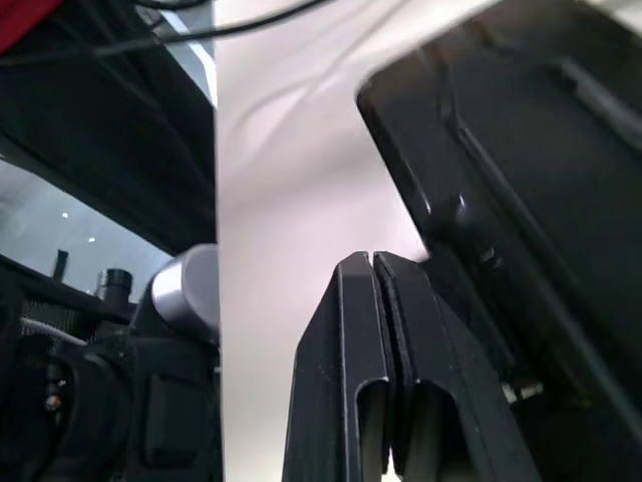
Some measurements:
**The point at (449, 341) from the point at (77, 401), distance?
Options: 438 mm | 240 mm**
240 mm

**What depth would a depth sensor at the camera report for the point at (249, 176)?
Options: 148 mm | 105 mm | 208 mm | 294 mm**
208 mm

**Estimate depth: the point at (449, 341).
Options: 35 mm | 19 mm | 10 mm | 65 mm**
65 mm

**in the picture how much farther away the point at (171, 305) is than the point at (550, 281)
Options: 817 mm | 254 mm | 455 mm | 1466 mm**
254 mm

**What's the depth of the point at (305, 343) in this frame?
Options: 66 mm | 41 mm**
66 mm

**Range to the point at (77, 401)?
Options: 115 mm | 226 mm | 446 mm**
226 mm

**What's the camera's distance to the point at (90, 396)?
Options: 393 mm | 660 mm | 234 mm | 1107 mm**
234 mm

